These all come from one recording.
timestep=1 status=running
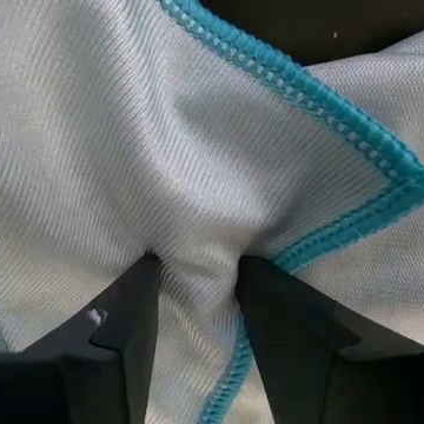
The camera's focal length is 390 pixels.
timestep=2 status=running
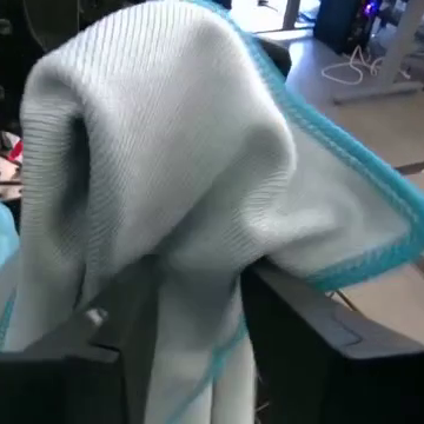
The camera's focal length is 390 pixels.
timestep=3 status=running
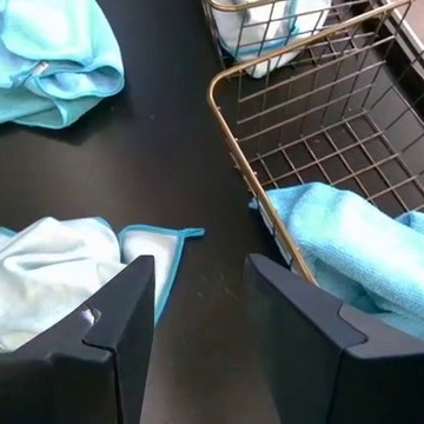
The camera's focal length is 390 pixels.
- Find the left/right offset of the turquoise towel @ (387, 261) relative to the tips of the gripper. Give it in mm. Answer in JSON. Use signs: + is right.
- {"right_mm": 138}
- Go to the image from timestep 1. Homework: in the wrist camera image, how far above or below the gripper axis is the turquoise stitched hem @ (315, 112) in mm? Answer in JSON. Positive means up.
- {"up_mm": 45}
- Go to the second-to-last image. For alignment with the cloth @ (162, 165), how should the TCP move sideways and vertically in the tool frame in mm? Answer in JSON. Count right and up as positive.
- {"right_mm": -13, "up_mm": 33}
